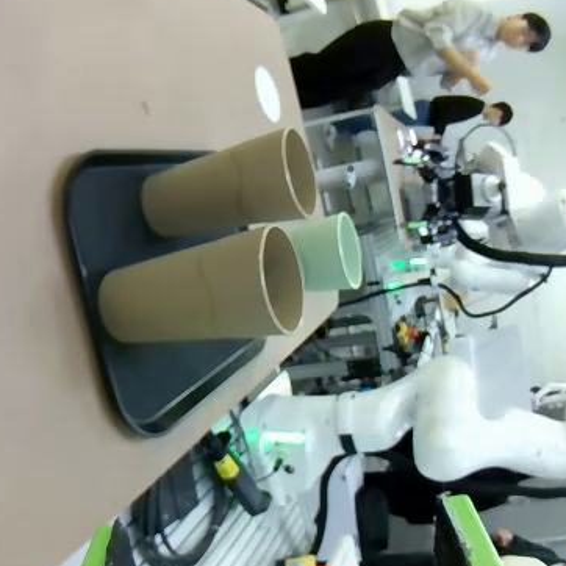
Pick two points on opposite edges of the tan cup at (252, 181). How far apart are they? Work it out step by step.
Real size ≈ 16.9 cm
Opposite edges: (143, 203), (313, 169)
Size in the image = sqrt((313 - 143)^2 + (203 - 169)^2) = 173 px
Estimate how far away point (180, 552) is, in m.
0.773
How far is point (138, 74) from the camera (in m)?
0.572
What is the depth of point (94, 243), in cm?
47.6
